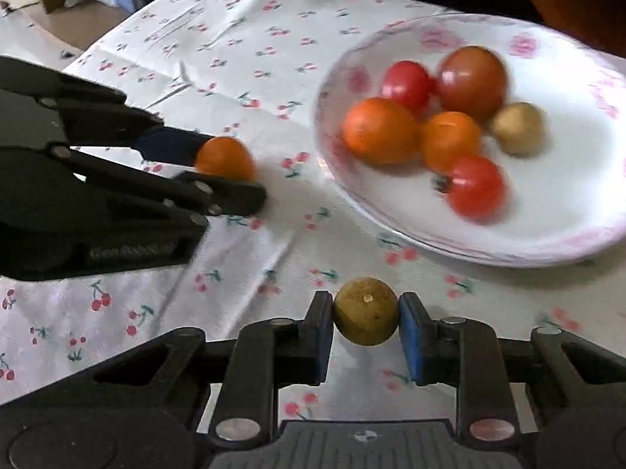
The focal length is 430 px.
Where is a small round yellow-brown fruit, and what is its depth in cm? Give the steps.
Position in the image: (367, 311)
Endpoints: (366, 277), (366, 346)
Apparent size = 346 − 277 = 69 px
Actual size ≈ 2.2 cm
Distance from the camera = focal length × actual size ÷ apparent size = 430 × 2.2 ÷ 69 = 13.7 cm
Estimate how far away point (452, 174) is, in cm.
19.2
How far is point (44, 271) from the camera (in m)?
0.099
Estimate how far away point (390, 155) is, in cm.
20.4
